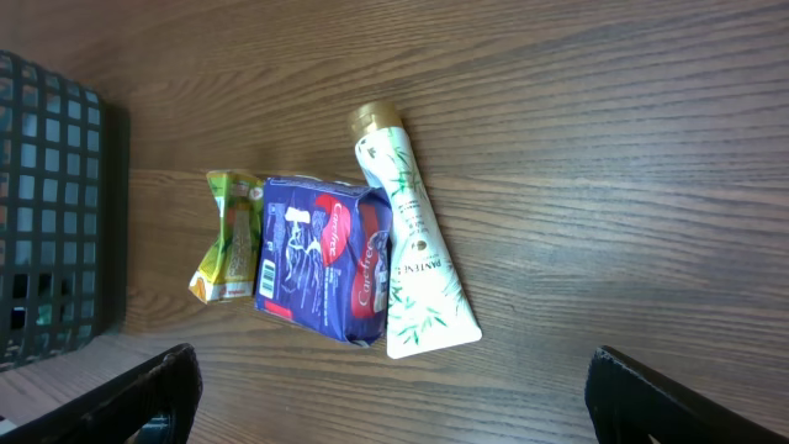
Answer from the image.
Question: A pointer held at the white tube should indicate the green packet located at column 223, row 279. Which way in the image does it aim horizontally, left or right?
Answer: Left.

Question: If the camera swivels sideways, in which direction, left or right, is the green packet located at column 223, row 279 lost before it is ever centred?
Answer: Right.

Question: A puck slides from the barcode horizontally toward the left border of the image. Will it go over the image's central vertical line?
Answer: No.

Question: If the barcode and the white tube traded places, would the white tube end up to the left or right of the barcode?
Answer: Left.

